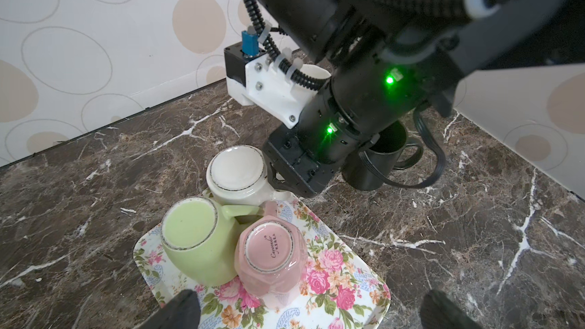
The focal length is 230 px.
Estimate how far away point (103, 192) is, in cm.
36.4
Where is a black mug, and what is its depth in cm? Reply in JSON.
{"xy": [399, 140], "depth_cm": 34.3}
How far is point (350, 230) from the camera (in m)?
0.35
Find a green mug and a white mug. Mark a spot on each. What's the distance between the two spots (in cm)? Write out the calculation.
Green mug: pixel (201, 228), depth: about 23.3 cm
White mug: pixel (237, 170), depth: about 29.7 cm
Difference across the image: about 5.8 cm
Depth difference = 29.7 - 23.3 = 6.4 cm
Distance = sqrt(difference across the image^2 + depth difference^2) = sqrt(5.8^2 + 6.4^2) = 8.6 cm
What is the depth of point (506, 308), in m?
0.31
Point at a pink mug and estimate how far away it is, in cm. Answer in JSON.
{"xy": [270, 256], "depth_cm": 21.6}
